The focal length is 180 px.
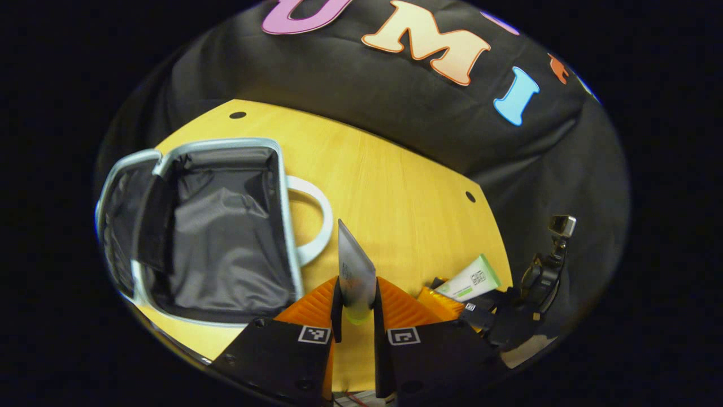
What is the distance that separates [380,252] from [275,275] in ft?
0.583

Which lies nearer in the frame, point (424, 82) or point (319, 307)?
point (319, 307)

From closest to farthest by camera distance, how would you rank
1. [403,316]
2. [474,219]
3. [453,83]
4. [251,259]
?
[403,316] → [251,259] → [453,83] → [474,219]

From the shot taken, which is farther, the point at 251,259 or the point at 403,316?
the point at 251,259

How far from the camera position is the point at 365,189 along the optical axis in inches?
15.33

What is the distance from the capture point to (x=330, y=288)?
11.7cm

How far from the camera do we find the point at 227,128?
13.83 inches

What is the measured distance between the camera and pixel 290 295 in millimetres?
195

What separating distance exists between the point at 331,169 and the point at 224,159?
0.752 feet

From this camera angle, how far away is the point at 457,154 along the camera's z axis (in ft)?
1.841

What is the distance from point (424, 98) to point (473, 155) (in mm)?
306

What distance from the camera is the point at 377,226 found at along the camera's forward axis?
33.9cm

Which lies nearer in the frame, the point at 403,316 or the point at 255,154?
the point at 403,316

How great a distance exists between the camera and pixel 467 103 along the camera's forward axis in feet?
1.279

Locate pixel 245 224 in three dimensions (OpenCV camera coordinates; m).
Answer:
(-0.174, 0.030, 0.232)

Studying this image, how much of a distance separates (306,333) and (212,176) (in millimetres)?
339

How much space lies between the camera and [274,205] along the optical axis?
255 mm

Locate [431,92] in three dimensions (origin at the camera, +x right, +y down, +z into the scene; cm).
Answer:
(20.2, -37.1, 38.9)

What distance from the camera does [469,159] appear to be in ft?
1.870

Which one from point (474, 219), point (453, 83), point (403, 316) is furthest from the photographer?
point (474, 219)

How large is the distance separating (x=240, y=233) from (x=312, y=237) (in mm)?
114

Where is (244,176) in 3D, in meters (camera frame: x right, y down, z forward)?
(-0.211, -0.063, 0.276)

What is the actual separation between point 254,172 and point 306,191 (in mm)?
127
